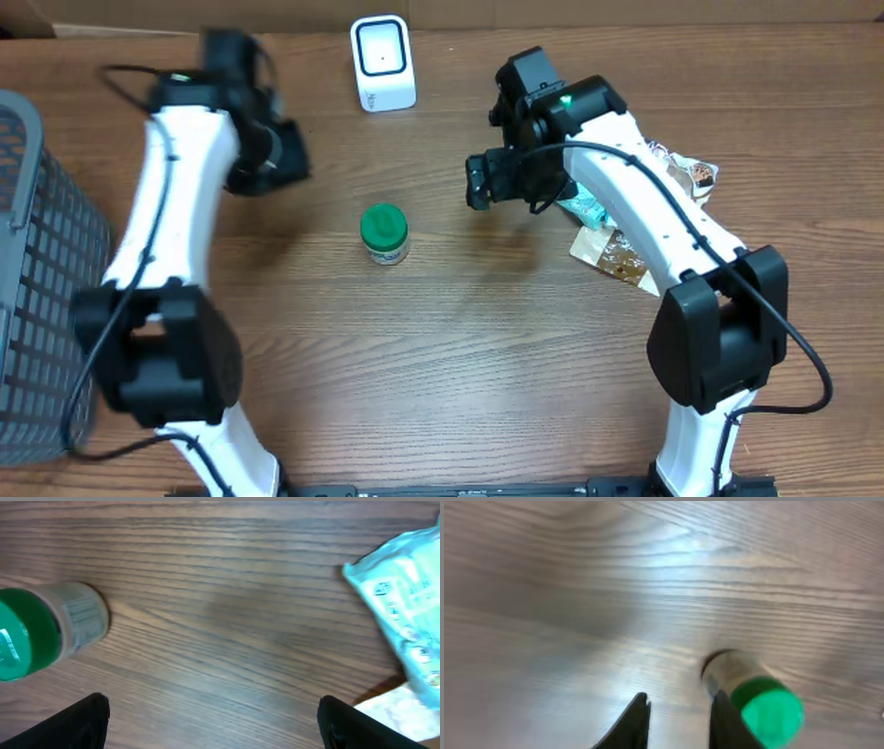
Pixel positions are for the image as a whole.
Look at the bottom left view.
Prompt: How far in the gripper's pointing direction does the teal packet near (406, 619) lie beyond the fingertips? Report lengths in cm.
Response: 6.9 cm or so.

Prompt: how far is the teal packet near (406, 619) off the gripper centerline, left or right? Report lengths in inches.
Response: About 5.1 in right, I think.

